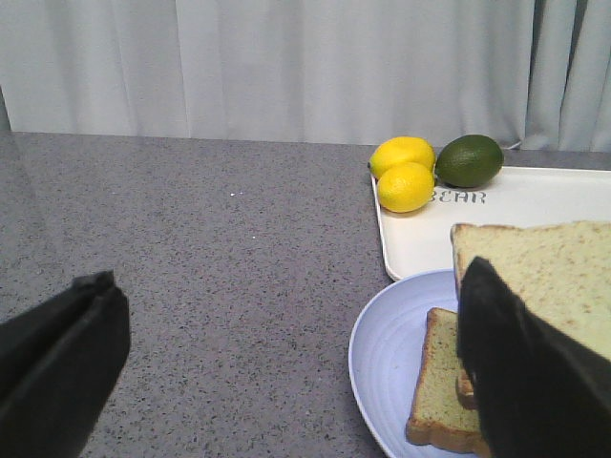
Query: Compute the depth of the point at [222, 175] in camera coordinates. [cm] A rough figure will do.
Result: 65
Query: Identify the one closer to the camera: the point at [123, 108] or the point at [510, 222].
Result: point at [510, 222]
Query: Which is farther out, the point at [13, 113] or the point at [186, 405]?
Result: point at [13, 113]
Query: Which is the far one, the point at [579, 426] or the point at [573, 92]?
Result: point at [573, 92]
